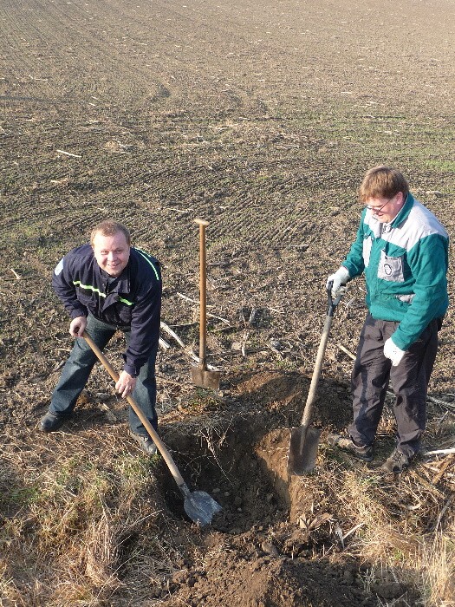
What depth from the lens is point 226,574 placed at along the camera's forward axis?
12.2ft

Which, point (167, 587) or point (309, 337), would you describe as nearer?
point (167, 587)

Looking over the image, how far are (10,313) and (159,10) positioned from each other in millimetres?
21744

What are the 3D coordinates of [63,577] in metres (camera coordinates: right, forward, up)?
(-0.93, 3.81, -1.56)

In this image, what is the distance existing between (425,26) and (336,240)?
19.8m

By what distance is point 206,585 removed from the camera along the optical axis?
3678 mm

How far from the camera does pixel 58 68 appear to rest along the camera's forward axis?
49.5 feet

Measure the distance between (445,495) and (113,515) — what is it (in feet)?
7.11

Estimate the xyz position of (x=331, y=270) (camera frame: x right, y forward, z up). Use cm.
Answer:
(114, 733, 37)

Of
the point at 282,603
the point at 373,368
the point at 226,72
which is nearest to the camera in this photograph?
the point at 282,603

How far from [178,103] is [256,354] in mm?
8336

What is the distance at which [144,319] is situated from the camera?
421 centimetres

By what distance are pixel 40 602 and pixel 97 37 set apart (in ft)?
60.9

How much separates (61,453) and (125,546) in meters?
0.88

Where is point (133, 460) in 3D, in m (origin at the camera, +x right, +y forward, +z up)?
(-0.62, 4.46, -1.04)

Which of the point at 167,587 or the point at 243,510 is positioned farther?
the point at 243,510

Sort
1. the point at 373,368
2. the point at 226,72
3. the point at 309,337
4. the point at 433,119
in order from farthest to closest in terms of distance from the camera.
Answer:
the point at 226,72 > the point at 433,119 > the point at 309,337 > the point at 373,368

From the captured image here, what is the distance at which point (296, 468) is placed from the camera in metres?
4.58

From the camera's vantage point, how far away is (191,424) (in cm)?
490

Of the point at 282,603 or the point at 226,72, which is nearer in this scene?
the point at 282,603

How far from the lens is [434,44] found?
21094mm

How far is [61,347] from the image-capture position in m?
5.78

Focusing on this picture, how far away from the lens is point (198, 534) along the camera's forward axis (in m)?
4.21
